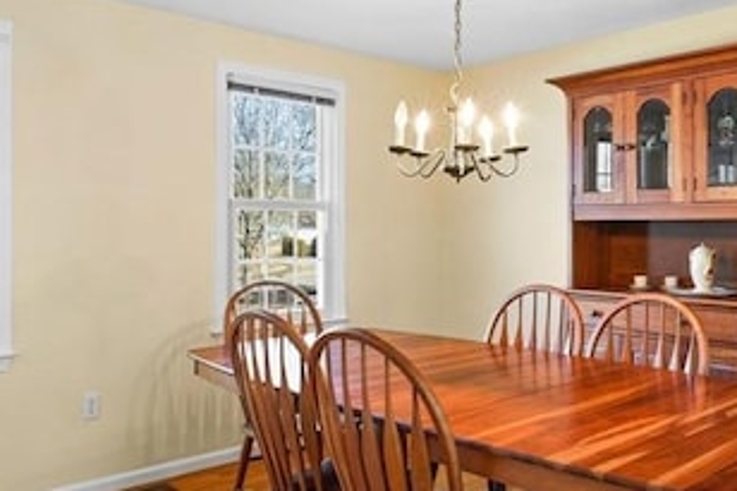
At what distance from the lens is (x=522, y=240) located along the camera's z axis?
4.54m

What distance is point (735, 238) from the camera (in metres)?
3.49

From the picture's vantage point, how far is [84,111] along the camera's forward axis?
11.8 ft

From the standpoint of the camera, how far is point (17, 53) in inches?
134

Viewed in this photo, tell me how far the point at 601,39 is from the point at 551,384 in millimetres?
2522

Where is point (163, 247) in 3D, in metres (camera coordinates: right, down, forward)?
(-1.00, 0.01, 3.85)

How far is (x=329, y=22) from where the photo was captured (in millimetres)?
3940

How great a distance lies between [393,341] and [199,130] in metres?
1.57

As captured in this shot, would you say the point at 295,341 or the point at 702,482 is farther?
the point at 295,341

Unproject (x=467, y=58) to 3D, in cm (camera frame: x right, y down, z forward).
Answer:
(63, -117, 467)

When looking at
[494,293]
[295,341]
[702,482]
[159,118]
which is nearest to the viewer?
[702,482]

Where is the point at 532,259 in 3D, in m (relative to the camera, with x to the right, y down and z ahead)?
(1.00, 0.09, 4.48)

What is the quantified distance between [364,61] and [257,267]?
142 centimetres

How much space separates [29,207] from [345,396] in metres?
2.28

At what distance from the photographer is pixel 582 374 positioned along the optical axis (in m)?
2.39

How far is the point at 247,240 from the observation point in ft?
13.8

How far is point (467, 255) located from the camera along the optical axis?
488cm

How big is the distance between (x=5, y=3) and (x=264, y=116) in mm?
1366

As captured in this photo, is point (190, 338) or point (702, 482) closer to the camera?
point (702, 482)

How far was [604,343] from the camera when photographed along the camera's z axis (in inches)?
130

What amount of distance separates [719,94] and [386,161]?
2088 mm

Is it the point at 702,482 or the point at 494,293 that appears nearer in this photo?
the point at 702,482

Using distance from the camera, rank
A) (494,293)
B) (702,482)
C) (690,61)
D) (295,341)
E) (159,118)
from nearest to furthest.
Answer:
1. (702,482)
2. (295,341)
3. (690,61)
4. (159,118)
5. (494,293)
